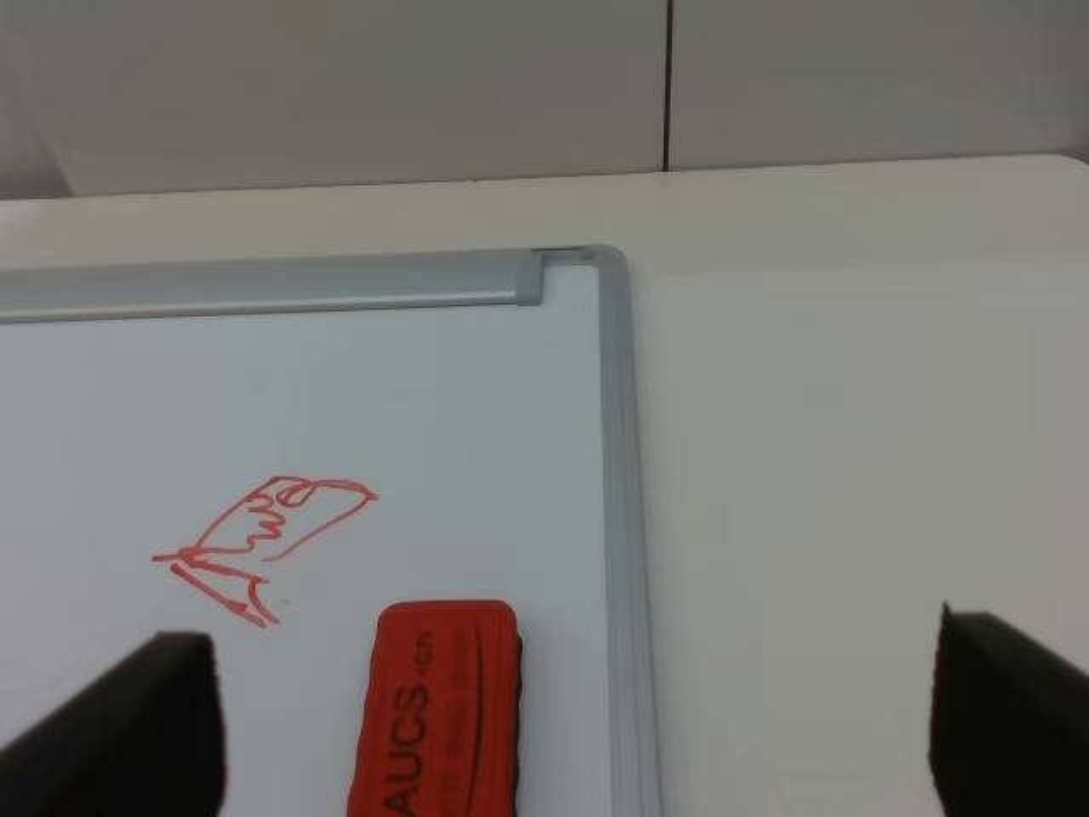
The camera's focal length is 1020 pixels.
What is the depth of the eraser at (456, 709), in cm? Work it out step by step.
Real size: about 5.8 cm
Edges: (364, 707), (518, 711)
Apparent size = sqrt((518 - 364)^2 + (711 - 707)^2) = 154 px
Distance from the camera = focal length * real size / apparent size = 1020 * 5.8 / 154 = 38.4 cm
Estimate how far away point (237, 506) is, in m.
0.50
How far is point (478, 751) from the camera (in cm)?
36.9
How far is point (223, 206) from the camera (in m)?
0.71
